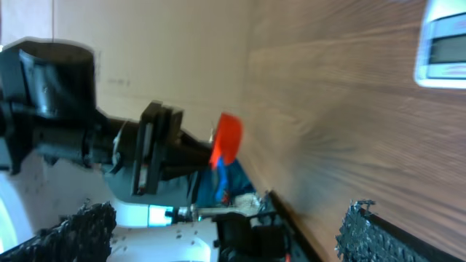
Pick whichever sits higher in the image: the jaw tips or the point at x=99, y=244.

the jaw tips

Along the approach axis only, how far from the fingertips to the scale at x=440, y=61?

~15.7 cm

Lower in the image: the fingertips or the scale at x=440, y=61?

the fingertips

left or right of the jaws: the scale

right

